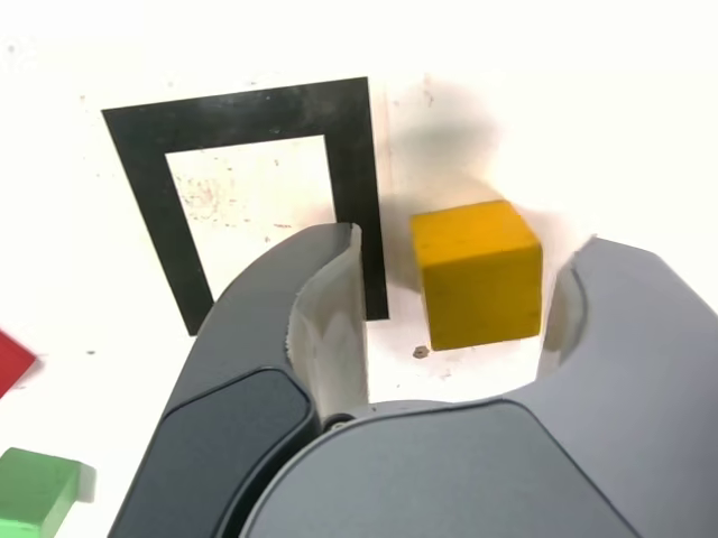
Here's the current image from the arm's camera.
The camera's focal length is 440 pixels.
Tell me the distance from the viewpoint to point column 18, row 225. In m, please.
I'd estimate 0.182 m.
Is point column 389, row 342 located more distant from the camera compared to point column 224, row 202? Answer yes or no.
yes
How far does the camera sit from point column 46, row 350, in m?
0.217 m or so.
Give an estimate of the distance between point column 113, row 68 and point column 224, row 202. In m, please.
~0.059 m
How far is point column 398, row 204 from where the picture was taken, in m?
0.177 m.
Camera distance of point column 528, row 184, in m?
Its depth is about 0.172 m.
